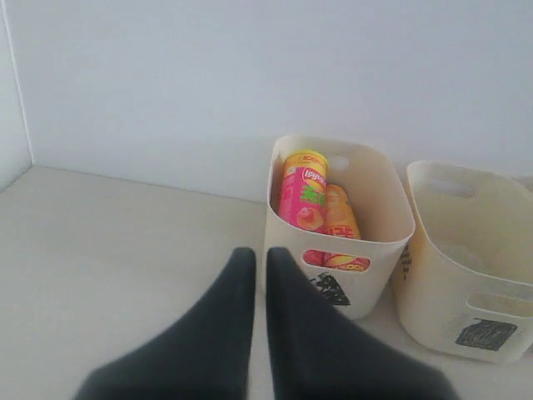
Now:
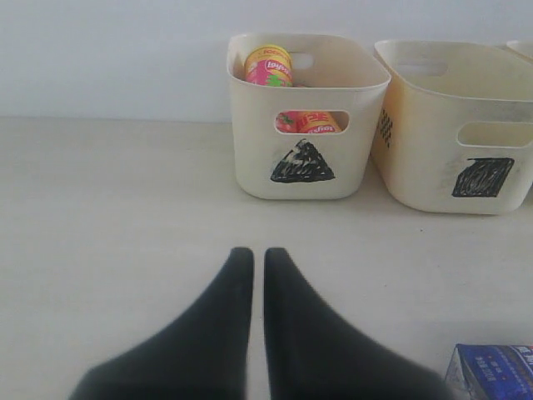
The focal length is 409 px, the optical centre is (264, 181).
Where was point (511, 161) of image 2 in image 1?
[514, 326]
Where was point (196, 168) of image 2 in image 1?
[225, 258]
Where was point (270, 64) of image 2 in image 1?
[307, 173]
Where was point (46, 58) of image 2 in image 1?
[109, 129]
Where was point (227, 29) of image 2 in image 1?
[273, 128]
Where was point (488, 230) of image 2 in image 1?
[484, 379]
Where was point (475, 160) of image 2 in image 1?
[480, 320]
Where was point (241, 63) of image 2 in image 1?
[282, 161]
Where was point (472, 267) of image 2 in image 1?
out of view
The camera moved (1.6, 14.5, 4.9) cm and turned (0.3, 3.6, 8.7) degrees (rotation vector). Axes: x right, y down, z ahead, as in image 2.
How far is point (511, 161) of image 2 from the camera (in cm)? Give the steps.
Same point in image 1: (514, 326)
Lens distortion: small
Without the rotation = (514, 326) rotated by (-0.3, -3.6, -8.7) degrees = (499, 287)
Disparity in y = 287 - 161 = 126 px
Pixels from centre = 287 - 181 = 106 px
Depth = (focal length × move down - pixels from centre × move ahead) / disparity = (409 × 14.5 - 106 × 4.9) / 126 = (5930.5 - 519.4) / 126 = 5411.1 / 126 = 42.9 cm
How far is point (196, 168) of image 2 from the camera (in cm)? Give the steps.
Same point in image 1: (225, 258)
Lens distortion: small
Without the rotation = (225, 258) rotated by (-0.3, -3.6, -8.7) degrees = (211, 268)
Disparity in y = 268 - 168 = 100 px
Pixels from centre = 268 - 181 = 87 px
Depth = (focal length × move down - pixels from centre × move ahead) / disparity = (409 × 14.5 - 87 × 4.9) / 100 = (5930.5 - 426.3) / 100 = 5504.2 / 100 = 55.0 cm
